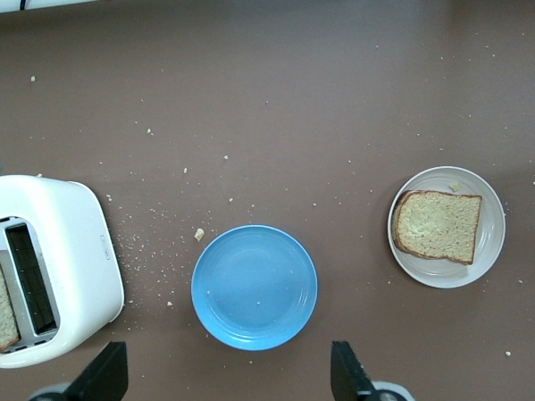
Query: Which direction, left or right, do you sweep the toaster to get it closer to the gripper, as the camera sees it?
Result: right
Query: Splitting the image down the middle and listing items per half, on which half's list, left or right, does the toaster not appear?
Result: right
